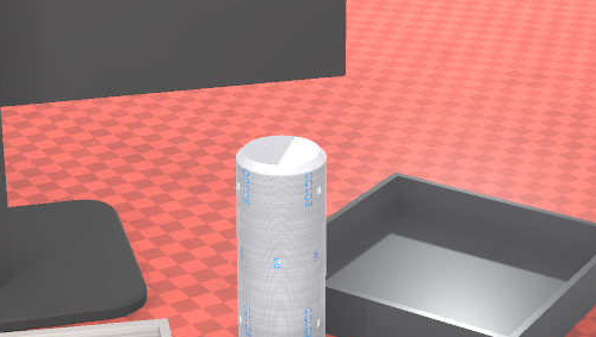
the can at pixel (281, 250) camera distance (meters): 0.942
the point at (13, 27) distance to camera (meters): 1.028
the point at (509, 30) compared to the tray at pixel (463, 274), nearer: tray at pixel (463, 274)
